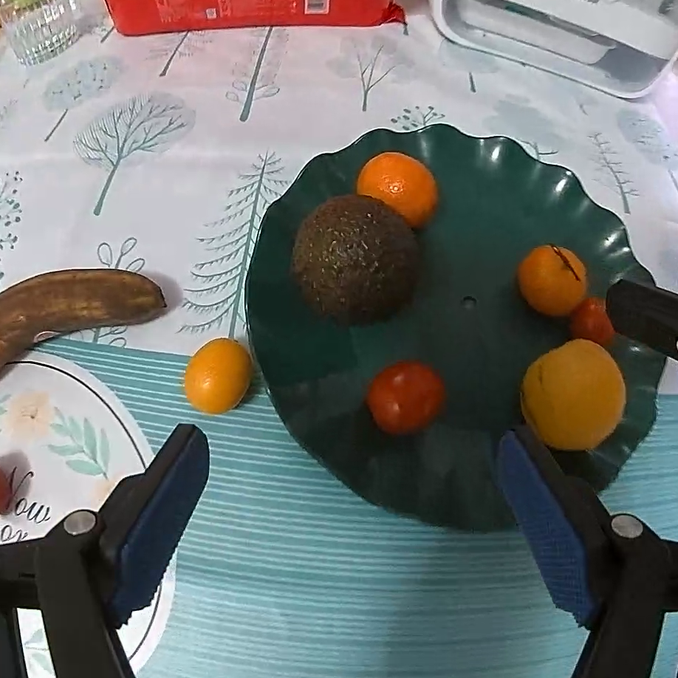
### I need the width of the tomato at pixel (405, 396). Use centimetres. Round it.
About 4 centimetres

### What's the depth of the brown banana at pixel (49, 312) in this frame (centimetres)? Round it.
About 20 centimetres

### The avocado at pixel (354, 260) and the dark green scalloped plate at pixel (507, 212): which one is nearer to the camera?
The avocado

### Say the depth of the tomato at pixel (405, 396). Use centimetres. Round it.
About 19 centimetres

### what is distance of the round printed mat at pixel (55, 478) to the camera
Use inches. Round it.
About 8 inches

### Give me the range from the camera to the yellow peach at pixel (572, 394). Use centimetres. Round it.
About 18 centimetres

